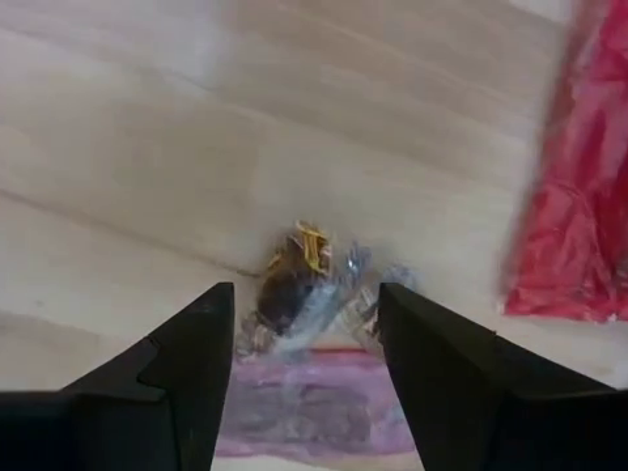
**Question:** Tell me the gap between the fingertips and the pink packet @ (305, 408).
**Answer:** Roughly 71 mm

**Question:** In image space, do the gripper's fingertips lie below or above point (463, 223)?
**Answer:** Below

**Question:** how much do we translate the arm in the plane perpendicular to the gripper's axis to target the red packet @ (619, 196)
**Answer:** Right 86 mm, up 24 mm

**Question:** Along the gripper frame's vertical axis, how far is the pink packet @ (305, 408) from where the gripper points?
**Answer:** Down 63 mm

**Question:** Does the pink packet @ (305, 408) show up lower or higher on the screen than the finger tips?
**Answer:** Lower

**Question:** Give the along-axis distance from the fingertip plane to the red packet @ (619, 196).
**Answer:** Roughly 19 mm

